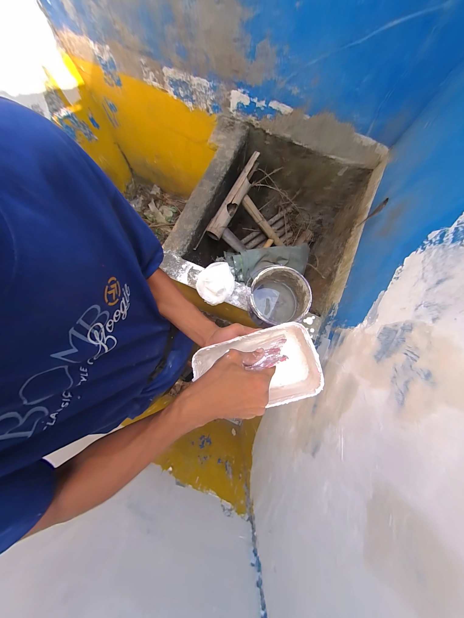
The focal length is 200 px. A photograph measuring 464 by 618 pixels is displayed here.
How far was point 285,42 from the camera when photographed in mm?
677

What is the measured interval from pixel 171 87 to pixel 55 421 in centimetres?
138.4

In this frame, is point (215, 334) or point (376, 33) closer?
point (215, 334)

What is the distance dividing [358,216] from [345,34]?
0.552 meters

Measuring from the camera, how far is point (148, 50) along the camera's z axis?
0.834 metres

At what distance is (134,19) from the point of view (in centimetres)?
75.6

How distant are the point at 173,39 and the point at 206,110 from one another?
0.798ft

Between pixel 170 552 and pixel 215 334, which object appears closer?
pixel 215 334

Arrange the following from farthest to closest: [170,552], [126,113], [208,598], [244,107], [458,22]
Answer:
[126,113]
[244,107]
[458,22]
[170,552]
[208,598]

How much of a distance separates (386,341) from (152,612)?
671 mm

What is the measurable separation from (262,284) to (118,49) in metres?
1.243

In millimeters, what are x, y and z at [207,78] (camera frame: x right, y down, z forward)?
(-103, -985, 847)

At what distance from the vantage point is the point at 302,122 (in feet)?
2.835

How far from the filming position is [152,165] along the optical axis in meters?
1.396

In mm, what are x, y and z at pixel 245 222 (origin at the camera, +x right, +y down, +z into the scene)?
(99, -619, 1420)

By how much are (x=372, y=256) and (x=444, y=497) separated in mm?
591

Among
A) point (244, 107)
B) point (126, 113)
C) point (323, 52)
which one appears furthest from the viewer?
point (126, 113)

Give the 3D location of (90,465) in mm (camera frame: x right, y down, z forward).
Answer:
(-183, 202, 256)

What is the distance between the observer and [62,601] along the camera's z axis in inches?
13.32

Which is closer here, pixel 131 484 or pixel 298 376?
pixel 298 376

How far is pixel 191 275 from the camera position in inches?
31.93

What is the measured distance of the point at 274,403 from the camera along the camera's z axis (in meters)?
0.288

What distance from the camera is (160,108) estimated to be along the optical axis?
106.1 centimetres
